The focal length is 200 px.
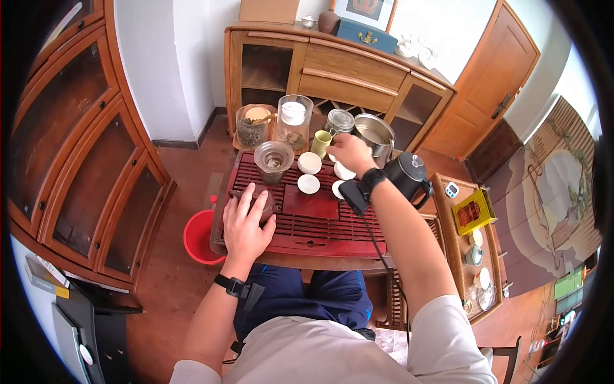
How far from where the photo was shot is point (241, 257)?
0.349m

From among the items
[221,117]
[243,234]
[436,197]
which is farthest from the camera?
[221,117]

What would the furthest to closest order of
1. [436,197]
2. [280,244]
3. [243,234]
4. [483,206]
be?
[436,197]
[483,206]
[280,244]
[243,234]

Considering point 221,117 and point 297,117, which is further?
point 221,117

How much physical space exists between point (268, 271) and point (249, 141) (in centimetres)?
38.9

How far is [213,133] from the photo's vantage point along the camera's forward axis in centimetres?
137.9

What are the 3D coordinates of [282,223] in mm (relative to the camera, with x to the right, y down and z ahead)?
(-55, 86, 447)

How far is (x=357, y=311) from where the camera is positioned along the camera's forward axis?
44.8 cm

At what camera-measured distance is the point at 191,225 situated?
2.172 ft

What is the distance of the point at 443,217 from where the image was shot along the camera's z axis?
63.6 centimetres

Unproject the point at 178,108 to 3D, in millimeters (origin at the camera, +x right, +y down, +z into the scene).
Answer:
(-820, -491, 1000)

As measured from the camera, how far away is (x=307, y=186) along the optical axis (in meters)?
0.453

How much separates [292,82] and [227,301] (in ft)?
3.299

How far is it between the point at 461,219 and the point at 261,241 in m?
0.766

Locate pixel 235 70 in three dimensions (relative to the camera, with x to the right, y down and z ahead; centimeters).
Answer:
(-37.5, -60.8, 86.5)

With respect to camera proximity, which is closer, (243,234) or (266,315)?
(243,234)

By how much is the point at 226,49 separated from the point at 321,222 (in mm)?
945

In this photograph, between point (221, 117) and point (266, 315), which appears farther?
point (221, 117)

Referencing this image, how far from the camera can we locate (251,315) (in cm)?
42.1

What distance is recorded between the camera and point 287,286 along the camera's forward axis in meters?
0.519

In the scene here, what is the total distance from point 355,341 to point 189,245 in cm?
66.1

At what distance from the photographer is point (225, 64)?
83.5cm

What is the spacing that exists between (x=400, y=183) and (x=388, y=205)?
24.9 centimetres
